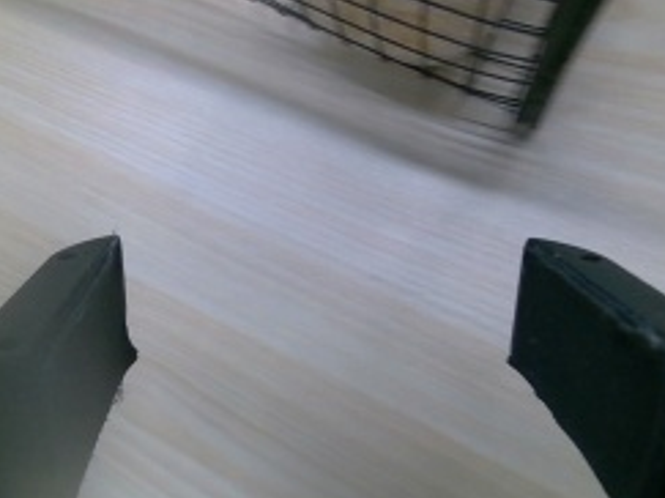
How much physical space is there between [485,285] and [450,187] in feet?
0.098

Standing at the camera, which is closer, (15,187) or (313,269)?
(313,269)

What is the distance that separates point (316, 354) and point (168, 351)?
1.82 inches

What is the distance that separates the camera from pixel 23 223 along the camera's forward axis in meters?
0.196

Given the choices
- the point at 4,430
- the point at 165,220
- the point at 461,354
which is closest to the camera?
the point at 4,430

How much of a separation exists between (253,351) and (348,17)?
0.110 m

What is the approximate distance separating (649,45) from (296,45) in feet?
0.336

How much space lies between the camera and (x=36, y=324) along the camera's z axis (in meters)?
0.070

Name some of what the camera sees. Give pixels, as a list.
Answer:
- basket (562,34)

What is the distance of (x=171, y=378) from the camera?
0.178 metres

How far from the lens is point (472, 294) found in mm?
170

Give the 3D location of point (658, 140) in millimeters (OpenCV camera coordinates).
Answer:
(88, -30, 171)

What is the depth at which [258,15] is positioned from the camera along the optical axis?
0.196 m

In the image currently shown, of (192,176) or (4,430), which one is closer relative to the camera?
(4,430)

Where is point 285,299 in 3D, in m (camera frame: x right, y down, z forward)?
(-0.014, 0.015, 0.177)

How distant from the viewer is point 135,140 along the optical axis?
0.640ft

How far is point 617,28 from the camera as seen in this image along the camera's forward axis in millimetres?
178

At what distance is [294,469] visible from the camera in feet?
0.551
